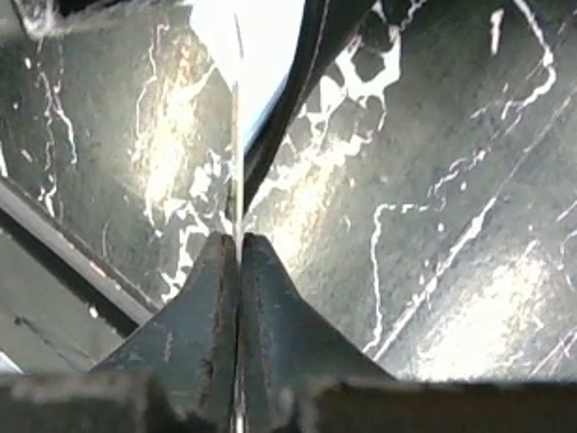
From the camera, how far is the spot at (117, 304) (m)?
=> 0.361 m
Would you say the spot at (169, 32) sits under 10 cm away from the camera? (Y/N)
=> N
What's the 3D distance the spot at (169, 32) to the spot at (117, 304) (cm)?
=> 16.8 cm
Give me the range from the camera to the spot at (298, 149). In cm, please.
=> 23.1 cm
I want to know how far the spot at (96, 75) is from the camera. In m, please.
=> 0.272 m
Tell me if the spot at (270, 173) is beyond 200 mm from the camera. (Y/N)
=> Y
